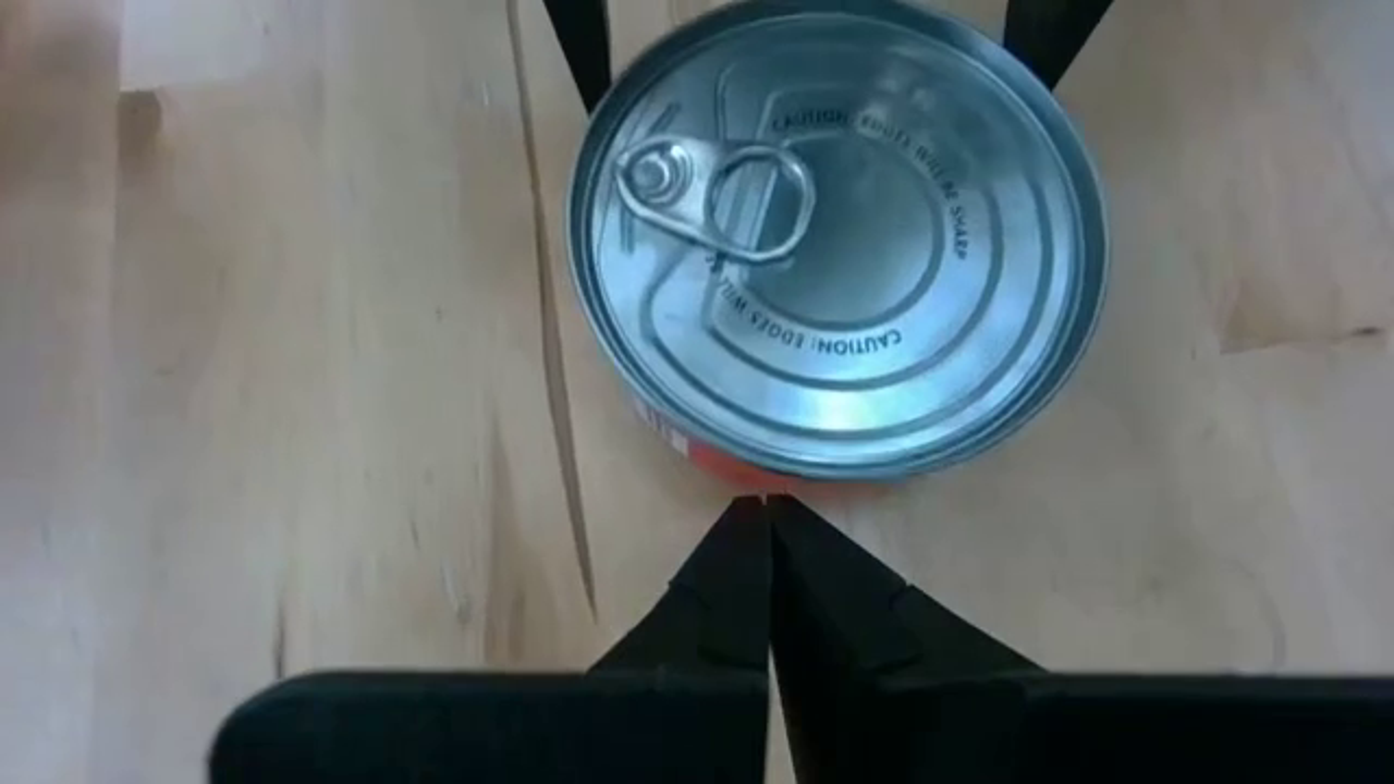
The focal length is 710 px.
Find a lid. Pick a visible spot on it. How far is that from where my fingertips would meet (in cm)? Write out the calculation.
Where the fingertips would meet: pixel (768, 522), depth ≈ 11.0 cm
Lid: pixel (839, 247), depth ≈ 11.5 cm
Ahead = object depth - fingertip depth = 11.5 - 11.0 = 0.5 cm
Right of the fingertips ≈ 1.2 cm
Down from the fingertips ≈ -4.4 cm
Straight-line distance = √(ahead² + right² + down²) = √(0.5² + 1.2² + (-4.4)²) = 4.6 cm
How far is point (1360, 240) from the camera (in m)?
0.147
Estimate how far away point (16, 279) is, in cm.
13.9
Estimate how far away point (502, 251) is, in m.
0.143
